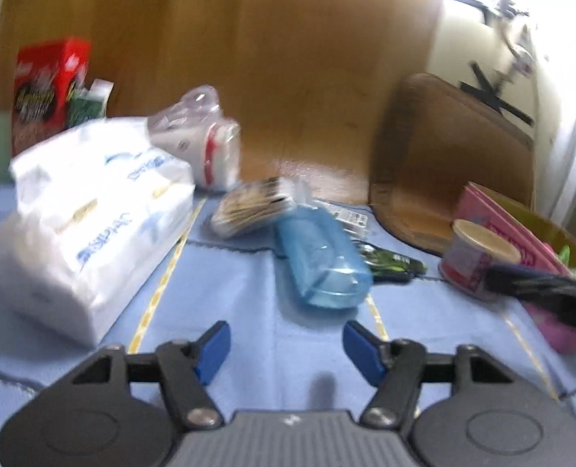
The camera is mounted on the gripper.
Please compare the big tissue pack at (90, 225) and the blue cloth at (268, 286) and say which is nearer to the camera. The big tissue pack
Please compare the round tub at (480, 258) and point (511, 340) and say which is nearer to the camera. Point (511, 340)
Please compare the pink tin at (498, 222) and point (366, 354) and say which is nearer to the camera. Point (366, 354)
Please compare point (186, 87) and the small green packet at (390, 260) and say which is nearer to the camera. The small green packet at (390, 260)
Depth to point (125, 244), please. About 14.7 cm
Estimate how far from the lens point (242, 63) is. About 37.3 cm
